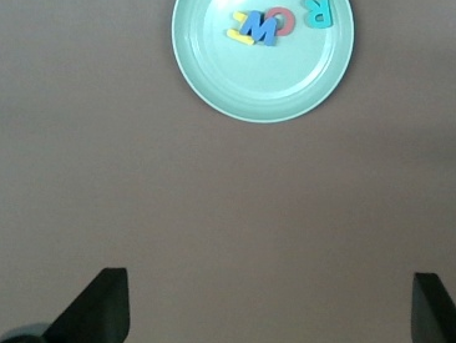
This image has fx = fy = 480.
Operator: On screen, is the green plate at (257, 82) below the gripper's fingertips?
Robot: No.
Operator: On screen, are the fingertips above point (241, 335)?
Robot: Yes.
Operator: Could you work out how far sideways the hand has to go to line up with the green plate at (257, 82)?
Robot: It's 0.04 meters to the left.
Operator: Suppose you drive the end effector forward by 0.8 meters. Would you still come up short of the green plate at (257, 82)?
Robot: no
